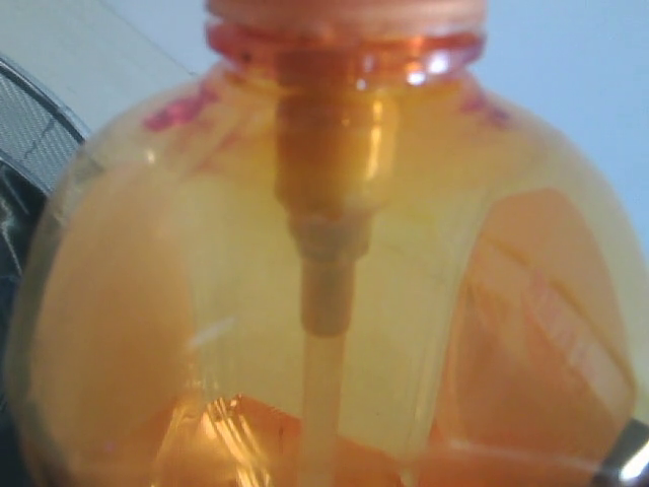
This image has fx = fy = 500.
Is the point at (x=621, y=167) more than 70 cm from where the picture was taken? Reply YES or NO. NO
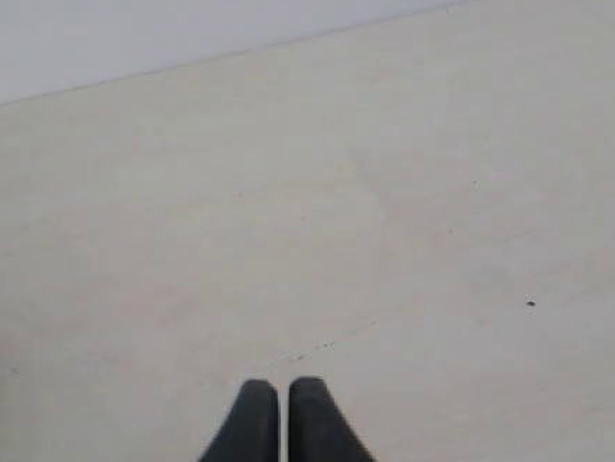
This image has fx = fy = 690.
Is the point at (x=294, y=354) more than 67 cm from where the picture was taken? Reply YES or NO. NO
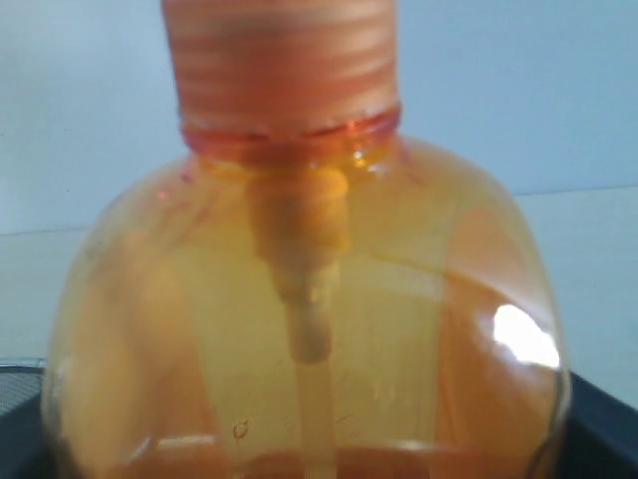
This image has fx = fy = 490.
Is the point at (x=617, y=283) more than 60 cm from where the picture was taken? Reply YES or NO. NO
